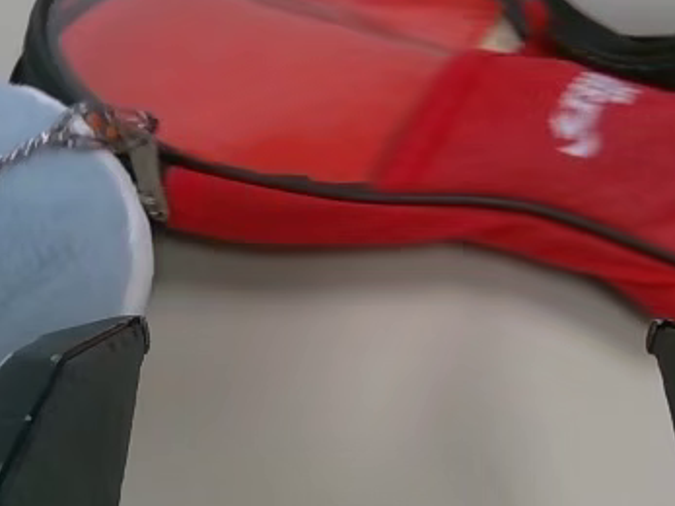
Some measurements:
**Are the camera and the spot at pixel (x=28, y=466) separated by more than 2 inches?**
Yes.

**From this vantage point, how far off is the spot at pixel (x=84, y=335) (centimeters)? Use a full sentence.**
In camera coordinates, the spot at pixel (x=84, y=335) has a depth of 8.7 centimeters.

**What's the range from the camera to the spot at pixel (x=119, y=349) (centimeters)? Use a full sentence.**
The spot at pixel (x=119, y=349) is at a depth of 9.5 centimeters.

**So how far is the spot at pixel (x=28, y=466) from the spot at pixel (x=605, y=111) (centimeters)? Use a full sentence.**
The spot at pixel (x=605, y=111) lies at a distance from the spot at pixel (x=28, y=466) of about 19.9 centimeters.

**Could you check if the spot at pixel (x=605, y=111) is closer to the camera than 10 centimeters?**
No.

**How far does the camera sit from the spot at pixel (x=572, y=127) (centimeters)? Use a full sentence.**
From the viewpoint of this photo, the spot at pixel (x=572, y=127) is 22.2 centimeters away.

